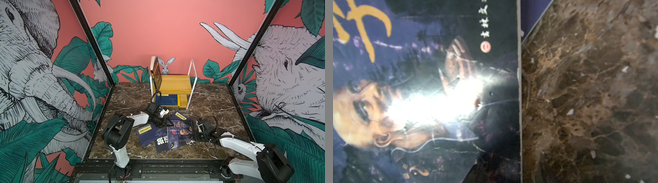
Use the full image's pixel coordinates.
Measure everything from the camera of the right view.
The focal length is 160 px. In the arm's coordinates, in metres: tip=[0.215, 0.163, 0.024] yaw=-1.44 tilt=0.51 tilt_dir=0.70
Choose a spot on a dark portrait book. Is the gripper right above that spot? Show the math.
Dark portrait book: pixel (397, 83)
Going straight down, the gripper lands at: (507, 172)
Error right in the picture: about -0.059 m
Error up in the picture: about 0.050 m
Picture right, in the arm's axes = (cos(yaw), sin(yaw)) = (cos(-1.44), sin(-1.44)) = (0.130, -0.991)
Picture up, in the arm's axes = (-sin(yaw), cos(yaw)) = (0.991, 0.130)
Move = error right * picture right + error up * picture up = -0.059 * (0.130, -0.991) + 0.050 * (0.991, 0.130) = (0.042, 0.065) m
Target = tip + move = (0.215, 0.163) + (0.042, 0.065) = (0.257, 0.228) m
Distance to move = sqrt(0.042^2 + 0.065^2) = 0.077 m
Lined up (within 0.02 m)? 0.077 >= 0.02, so no
